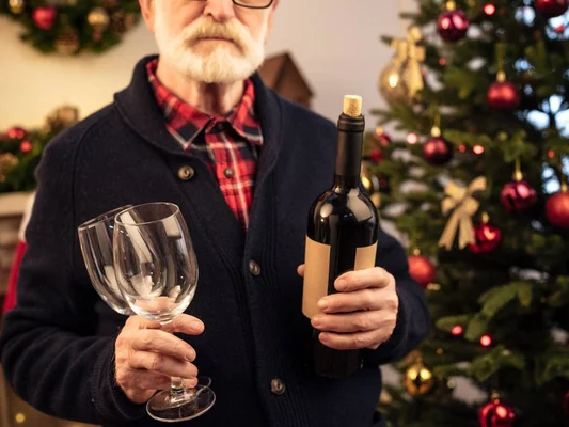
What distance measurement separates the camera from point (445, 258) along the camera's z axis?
1.66 m

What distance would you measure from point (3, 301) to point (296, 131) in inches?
47.1

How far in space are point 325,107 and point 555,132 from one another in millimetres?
1241

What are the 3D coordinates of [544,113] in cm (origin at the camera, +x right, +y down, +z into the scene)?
(65, -25, 154)

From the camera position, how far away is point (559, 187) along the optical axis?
1479 mm

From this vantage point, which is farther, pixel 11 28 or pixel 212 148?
pixel 11 28

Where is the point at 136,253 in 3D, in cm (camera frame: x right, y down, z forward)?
(-17, 5, 70)

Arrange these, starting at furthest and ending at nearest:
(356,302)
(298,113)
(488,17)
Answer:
(488,17) > (298,113) > (356,302)

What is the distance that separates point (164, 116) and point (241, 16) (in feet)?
0.69

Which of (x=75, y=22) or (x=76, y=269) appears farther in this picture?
(x=75, y=22)

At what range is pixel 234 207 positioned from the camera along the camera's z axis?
100 centimetres

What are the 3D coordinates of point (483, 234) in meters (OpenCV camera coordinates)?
(0.47, 0.05, 1.44)

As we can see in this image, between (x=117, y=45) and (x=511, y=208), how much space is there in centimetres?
141

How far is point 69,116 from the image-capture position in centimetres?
190

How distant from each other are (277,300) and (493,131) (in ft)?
2.91

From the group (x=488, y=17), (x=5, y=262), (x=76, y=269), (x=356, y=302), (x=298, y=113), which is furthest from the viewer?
(x=5, y=262)

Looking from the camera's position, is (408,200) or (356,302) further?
(408,200)

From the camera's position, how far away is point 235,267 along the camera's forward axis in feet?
3.08

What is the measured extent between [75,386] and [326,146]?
23.6 inches

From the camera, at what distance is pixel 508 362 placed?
1.41 m

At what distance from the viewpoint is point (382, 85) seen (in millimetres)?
1849

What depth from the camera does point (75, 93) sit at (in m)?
2.07

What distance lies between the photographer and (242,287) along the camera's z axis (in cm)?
94
